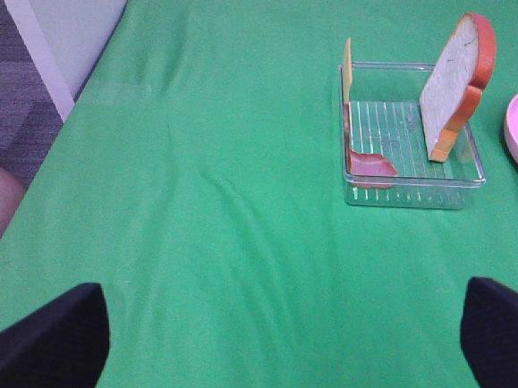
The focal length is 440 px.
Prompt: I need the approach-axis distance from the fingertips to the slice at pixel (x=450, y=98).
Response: approx. 36.1cm

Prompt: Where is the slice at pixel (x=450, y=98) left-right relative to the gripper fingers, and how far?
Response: 17.7cm to the right

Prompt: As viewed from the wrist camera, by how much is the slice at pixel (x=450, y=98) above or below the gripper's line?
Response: 0.2cm up

